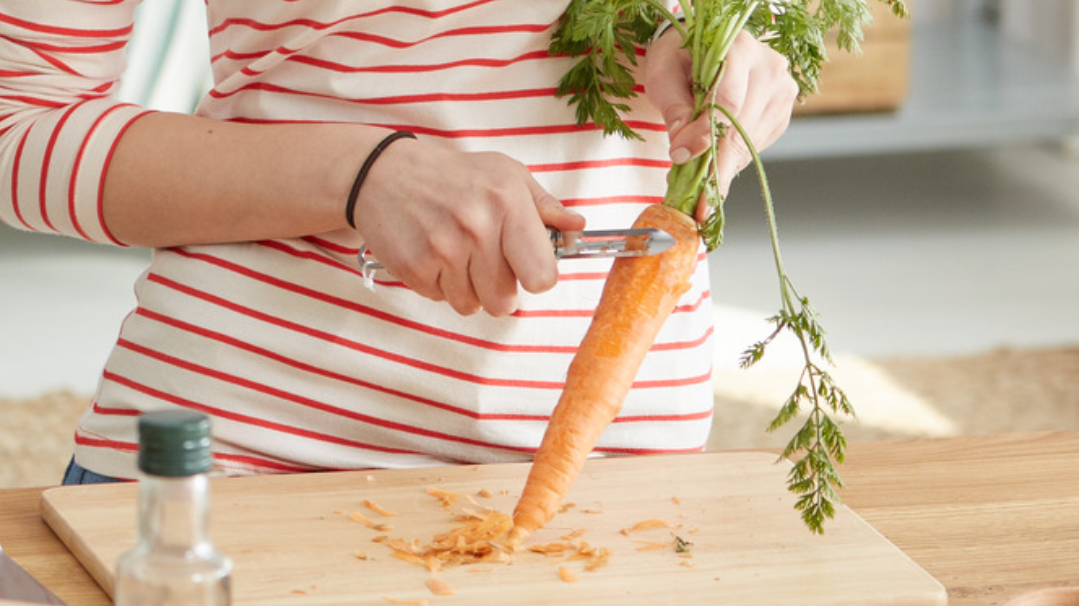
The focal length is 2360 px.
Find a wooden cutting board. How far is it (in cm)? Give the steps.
Position in the image: (524, 595)
Edges: (49, 523), (940, 588)
Size in pixels = sqrt((940 - 49)**2 + (588 - 523)**2) = 893 px
True size ~ 46.4 cm
Depth = focal length * true size / size in pixels = 2360 * 46.4 / 893 = 122.6 cm
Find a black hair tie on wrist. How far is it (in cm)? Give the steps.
Position in the image: (368, 169)
Edges: (345, 220), (395, 132)
Size in pixels = sqrt((395 - 345)**2 + (220 - 132)**2) = 101 px
True size ~ 5.5 cm
Depth = focal length * true size / size in pixels = 2360 * 5.5 / 101 = 128.5 cm
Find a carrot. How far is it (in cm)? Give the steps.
Position in the image: (608, 363)
Edges: (514, 545), (683, 213)
Size in pixels = sqrt((683 - 514)**2 + (545 - 213)**2) = 373 px
True size ~ 20.8 cm
Depth = focal length * true size / size in pixels = 2360 * 20.8 / 373 = 131.6 cm
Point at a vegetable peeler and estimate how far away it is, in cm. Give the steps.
Position in the image: (582, 244)
Edges: (358, 260), (673, 241)
Size in pixels = sqrt((673 - 358)**2 + (260 - 241)**2) = 316 px
True size ~ 17.2 cm
Depth = focal length * true size / size in pixels = 2360 * 17.2 / 316 = 128.5 cm
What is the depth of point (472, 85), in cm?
135.7
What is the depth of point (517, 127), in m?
1.365
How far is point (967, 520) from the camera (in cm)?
129.9
